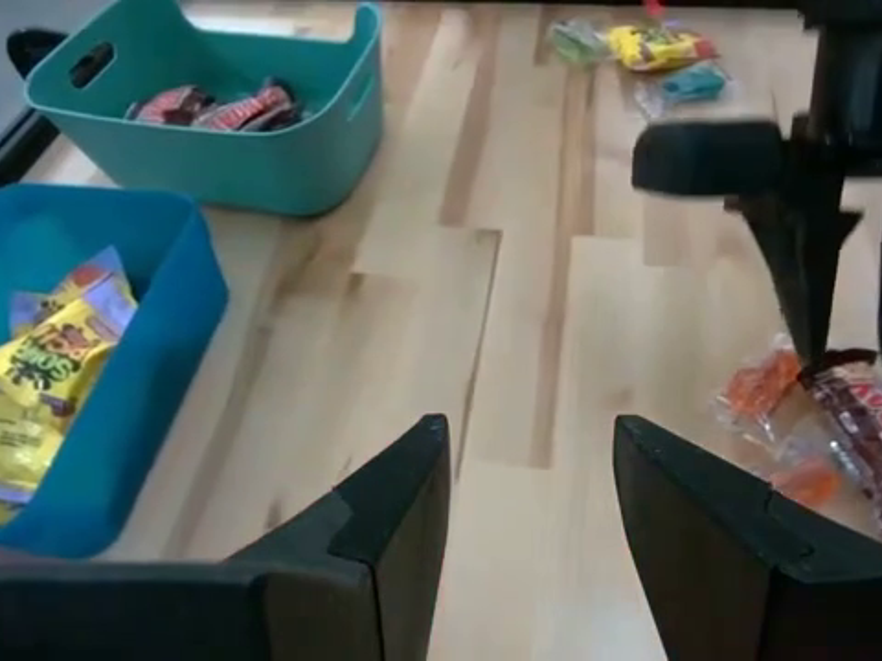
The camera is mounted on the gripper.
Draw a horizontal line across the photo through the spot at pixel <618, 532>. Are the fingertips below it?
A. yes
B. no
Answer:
B
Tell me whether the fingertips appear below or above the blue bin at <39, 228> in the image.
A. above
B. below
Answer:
B
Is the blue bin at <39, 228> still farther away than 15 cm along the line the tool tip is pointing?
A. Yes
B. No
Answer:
A
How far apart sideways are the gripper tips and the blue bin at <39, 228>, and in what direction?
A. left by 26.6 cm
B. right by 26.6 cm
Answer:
A
